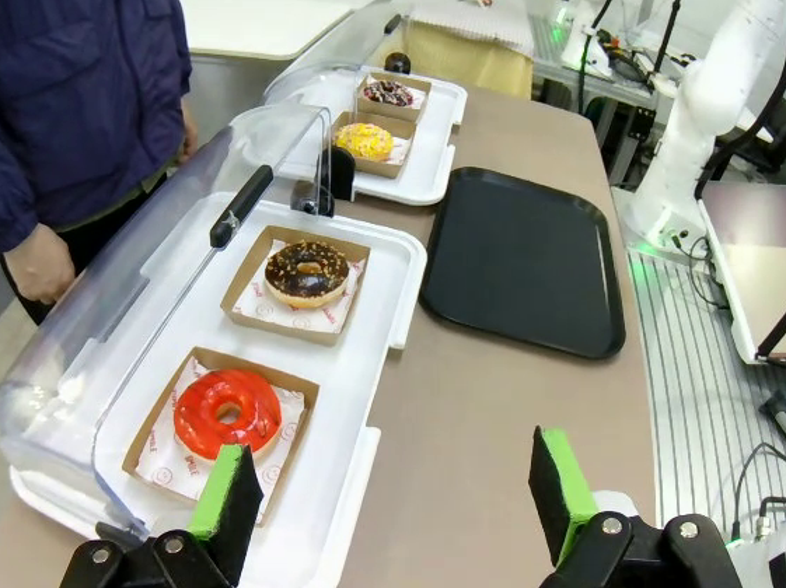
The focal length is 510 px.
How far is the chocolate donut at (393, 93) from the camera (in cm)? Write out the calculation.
Actual size ≈ 9.0 cm
Edges: (365, 88), (412, 96)
Apparent size = √((412 - 365)² + (96 - 88)²) = 48 px
Distance = focal length × actual size / apparent size = 510 × 9.0 / 48 = 95.6 cm
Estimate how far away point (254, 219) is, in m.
0.644
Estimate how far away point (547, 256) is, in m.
0.669
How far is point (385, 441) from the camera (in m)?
0.458
